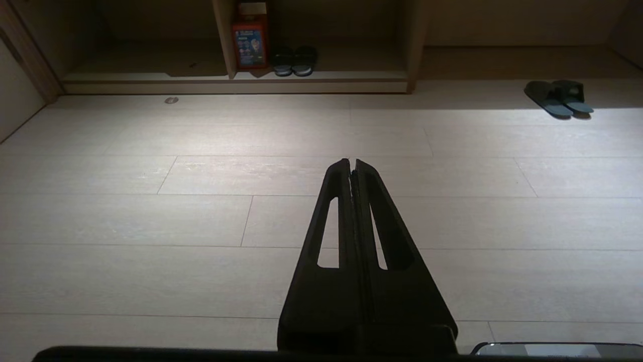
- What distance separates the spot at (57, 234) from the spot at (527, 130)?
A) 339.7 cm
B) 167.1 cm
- B)
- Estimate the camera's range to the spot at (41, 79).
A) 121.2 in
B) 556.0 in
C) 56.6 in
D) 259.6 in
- C)
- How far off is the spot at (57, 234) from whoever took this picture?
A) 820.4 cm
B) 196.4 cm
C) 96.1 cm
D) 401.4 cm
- C)
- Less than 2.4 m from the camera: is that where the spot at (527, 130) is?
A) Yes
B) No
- A)
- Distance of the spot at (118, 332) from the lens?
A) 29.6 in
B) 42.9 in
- A)
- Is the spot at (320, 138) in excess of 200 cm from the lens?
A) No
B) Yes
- A)
